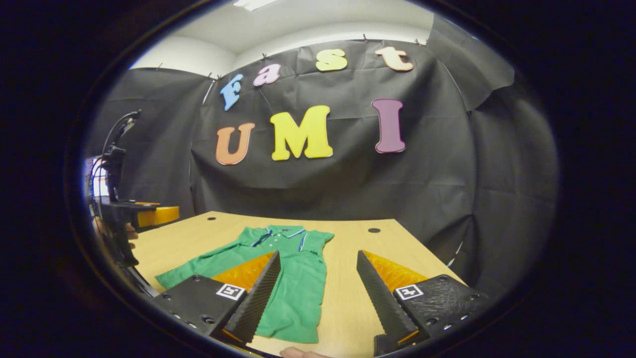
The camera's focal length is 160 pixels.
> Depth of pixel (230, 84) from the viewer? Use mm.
Depth: 905 mm.
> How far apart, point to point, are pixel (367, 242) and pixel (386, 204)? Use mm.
Best guess: 298 mm.
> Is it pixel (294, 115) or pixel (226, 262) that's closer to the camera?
The closer one is pixel (226, 262).
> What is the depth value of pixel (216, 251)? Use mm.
408 mm or so.
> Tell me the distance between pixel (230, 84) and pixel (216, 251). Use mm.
approx 1335 mm
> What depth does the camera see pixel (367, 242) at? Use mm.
Estimated at 514 mm.
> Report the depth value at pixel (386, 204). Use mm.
Around 733 mm.
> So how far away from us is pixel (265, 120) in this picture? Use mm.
I'd estimate 852 mm.
